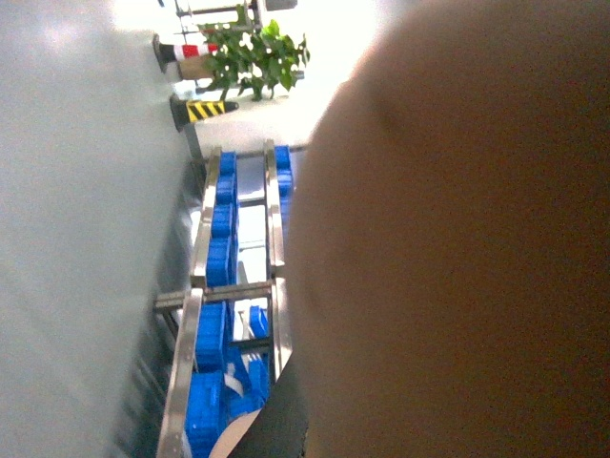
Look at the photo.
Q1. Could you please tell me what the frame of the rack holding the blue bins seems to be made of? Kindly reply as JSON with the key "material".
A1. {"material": "metal"}

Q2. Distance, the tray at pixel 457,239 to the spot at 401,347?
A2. 19 millimetres.

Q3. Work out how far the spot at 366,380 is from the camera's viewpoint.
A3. 68 millimetres.

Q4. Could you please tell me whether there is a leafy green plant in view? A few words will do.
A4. Yes, there is one.

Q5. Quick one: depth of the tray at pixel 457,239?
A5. 56 millimetres.

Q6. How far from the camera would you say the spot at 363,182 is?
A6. 66 millimetres.

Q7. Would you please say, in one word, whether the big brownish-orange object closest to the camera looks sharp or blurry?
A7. Blurry

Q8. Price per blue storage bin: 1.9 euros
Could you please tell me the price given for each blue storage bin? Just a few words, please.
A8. 1.9 euros

